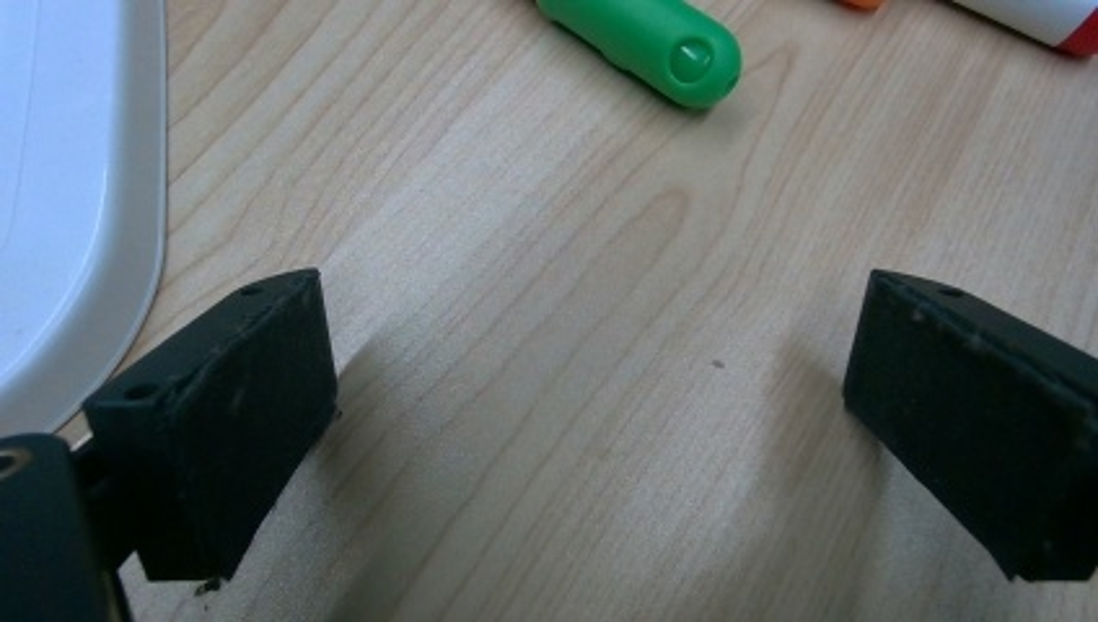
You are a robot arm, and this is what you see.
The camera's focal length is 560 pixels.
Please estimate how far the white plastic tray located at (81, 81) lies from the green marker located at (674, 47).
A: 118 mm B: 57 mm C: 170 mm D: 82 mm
A: 118 mm
